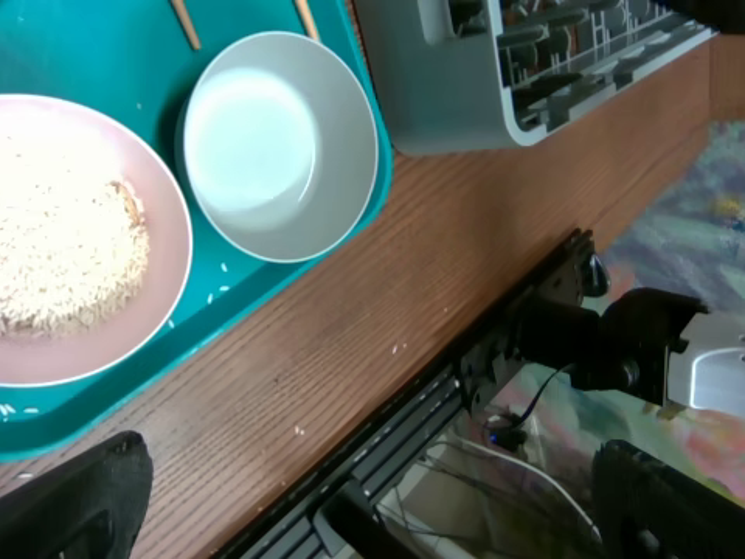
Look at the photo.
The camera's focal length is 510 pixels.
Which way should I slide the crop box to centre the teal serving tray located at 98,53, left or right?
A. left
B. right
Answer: A
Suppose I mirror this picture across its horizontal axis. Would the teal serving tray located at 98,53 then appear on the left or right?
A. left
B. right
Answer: A
